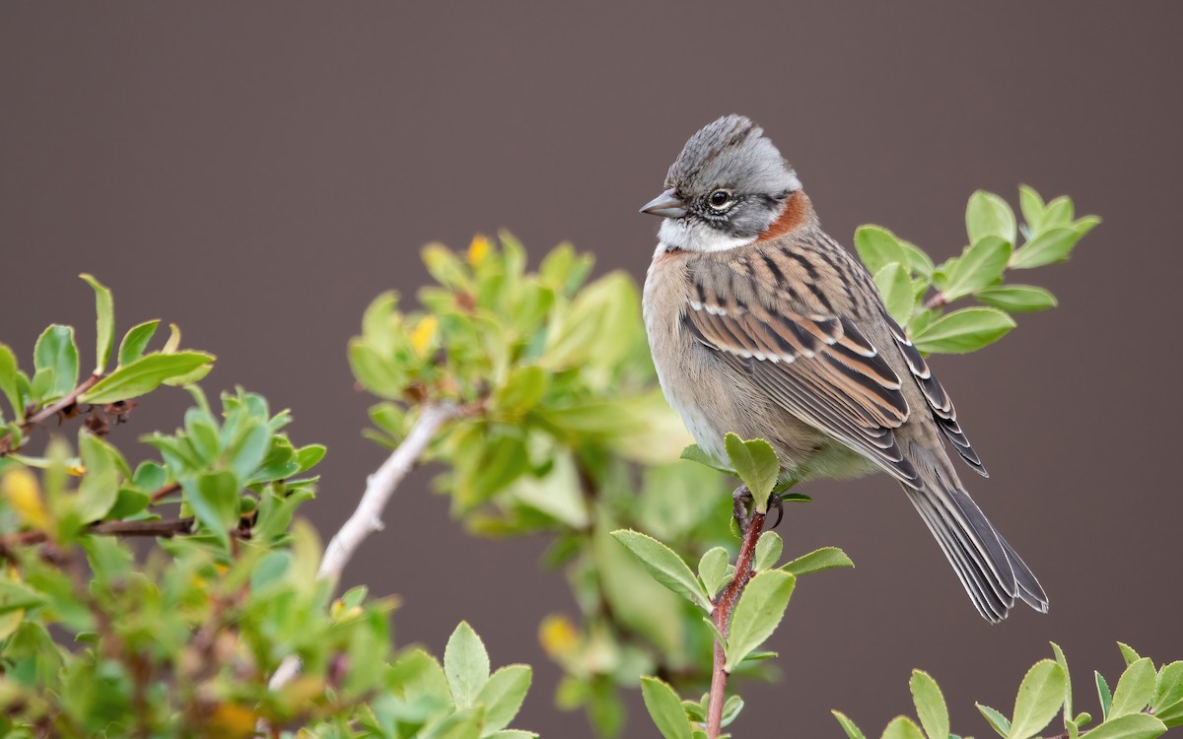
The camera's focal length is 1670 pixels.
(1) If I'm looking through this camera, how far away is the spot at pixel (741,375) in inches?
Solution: ~15.6 inches.
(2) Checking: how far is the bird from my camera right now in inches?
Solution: ~15.6 inches.
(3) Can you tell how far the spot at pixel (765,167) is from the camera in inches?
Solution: ~16.8 inches.
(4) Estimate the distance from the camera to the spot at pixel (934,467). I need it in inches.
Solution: ~14.9 inches.
